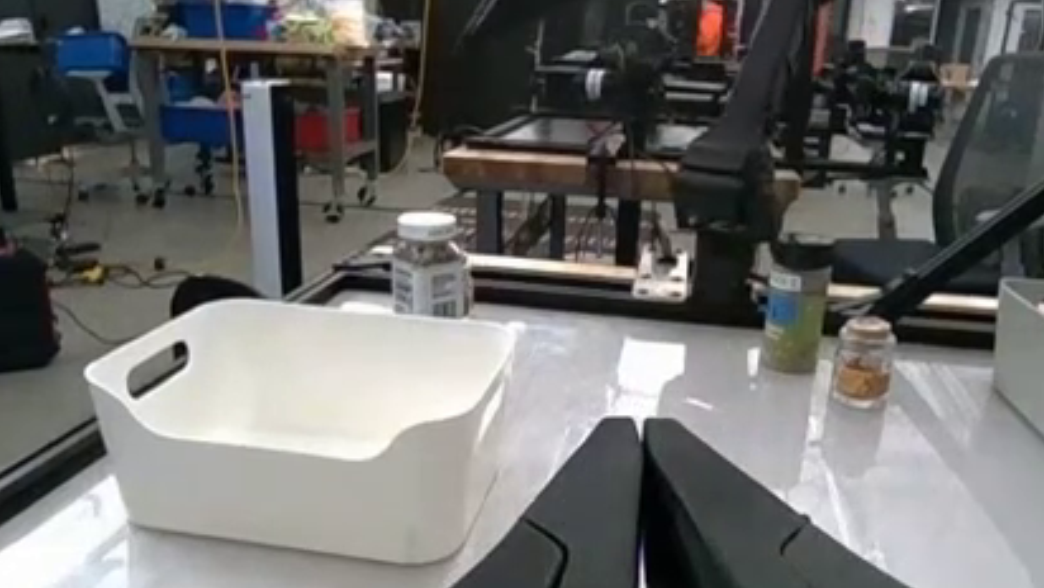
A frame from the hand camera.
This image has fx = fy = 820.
From what you can see, is the white tray seen at (371, 396) narrow enough to fit between fingers opened to 17 inches?
(A) Yes (B) No
A
To be placed on the white tray seen at (371, 396), does the white cap seen at (421, 224) have to go down or up in the frame?
(A) up (B) down
B
